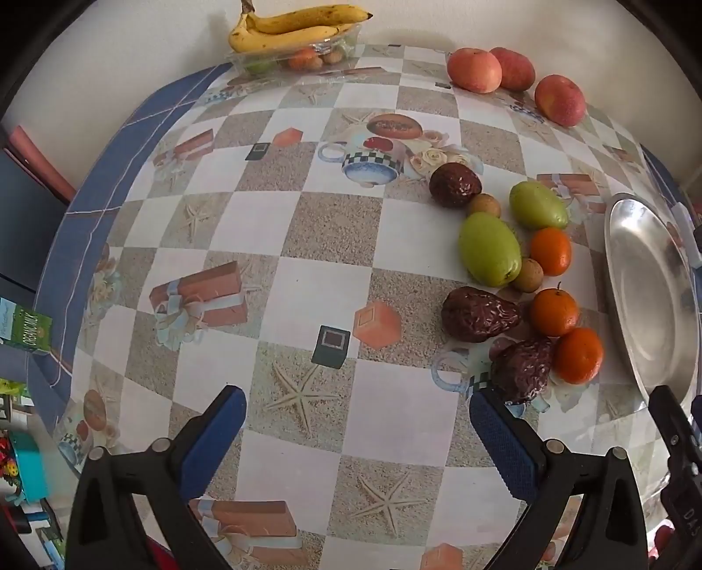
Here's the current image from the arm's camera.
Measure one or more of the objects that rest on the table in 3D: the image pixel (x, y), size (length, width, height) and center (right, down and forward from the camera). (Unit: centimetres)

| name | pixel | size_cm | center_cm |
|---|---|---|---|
| green fruit | [488, 249] | [4.8, 3.5, 3.3] | [8.6, -2.1, 16.1] |

